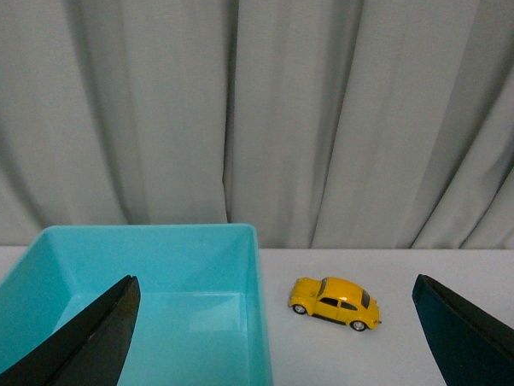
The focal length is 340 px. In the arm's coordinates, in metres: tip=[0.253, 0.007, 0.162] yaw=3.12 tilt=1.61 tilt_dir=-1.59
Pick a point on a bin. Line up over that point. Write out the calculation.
Bin: pixel (254, 252)
Spot straight below the gripper: below the image
Error right in the image ≈ 0.007 m
Error up in the image ≈ 0.216 m
Image right, in the arm's axes = (cos(yaw), sin(yaw)) = (cos(3.12), sin(3.12)) = (-1.000, 0.022)
Image up, in the arm's axes = (-sin(yaw), cos(yaw)) = (-0.022, -1.000)
Move = error right × image right + error up × image up = 0.007 × (-1.000, 0.022) + 0.216 × (-0.022, -1.000) = (-0.012, -0.216) m
Target = tip + move = (0.253, 0.007) + (-0.012, -0.216) = (0.241, -0.209) m
Length of the move = √((-0.012)² + (-0.216)²) = 0.216 m
Lined up already (within 0.02 m)? 0.216 ≥ 0.02, so no
